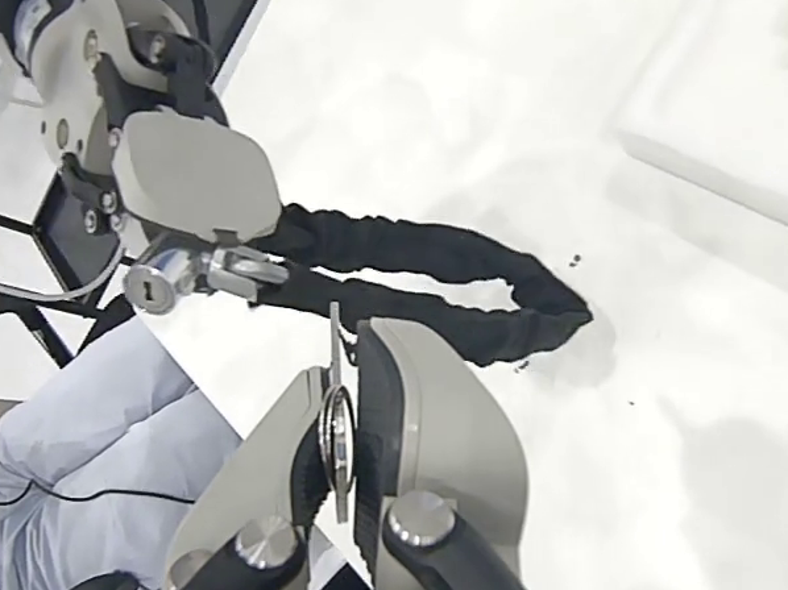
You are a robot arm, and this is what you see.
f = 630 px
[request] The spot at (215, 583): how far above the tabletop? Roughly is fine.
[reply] Approximately 37cm.
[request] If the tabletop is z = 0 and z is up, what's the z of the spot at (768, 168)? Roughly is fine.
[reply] Approximately 3cm.
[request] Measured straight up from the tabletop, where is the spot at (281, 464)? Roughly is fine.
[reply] Approximately 35cm.
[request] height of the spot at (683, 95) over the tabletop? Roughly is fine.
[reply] Approximately 3cm.
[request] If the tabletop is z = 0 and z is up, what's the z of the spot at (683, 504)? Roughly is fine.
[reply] Approximately 0cm.
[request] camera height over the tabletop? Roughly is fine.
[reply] Approximately 42cm.
